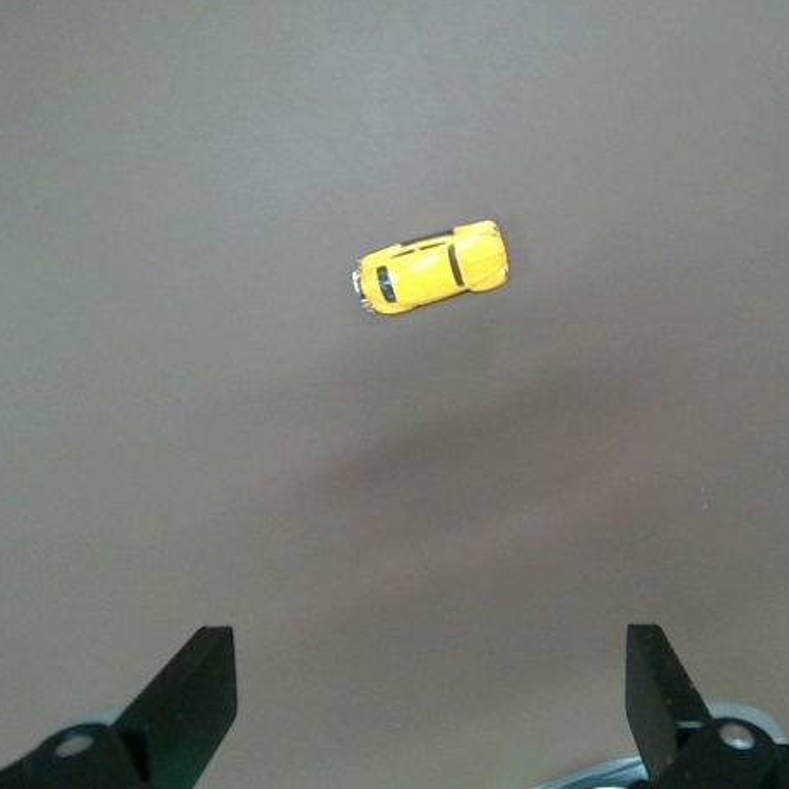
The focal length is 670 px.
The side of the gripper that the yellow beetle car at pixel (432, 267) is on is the left.
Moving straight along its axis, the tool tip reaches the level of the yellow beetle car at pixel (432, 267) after 11.9 in.
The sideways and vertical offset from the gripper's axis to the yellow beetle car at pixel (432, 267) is 0.7 in left and 4.6 in up.
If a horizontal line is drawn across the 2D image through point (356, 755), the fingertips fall above it.
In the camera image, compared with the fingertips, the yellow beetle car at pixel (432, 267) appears higher.
